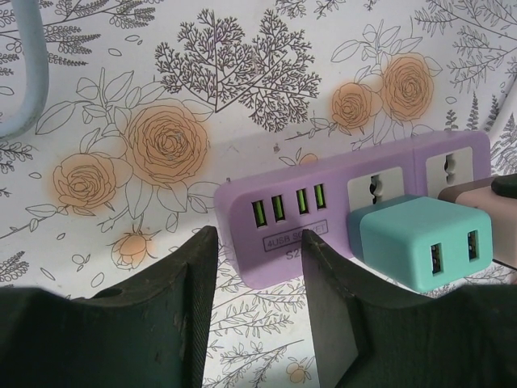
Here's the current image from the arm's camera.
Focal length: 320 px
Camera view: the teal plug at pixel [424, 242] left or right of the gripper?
Right

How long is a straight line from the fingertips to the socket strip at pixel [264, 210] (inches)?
Around 0.5 inches

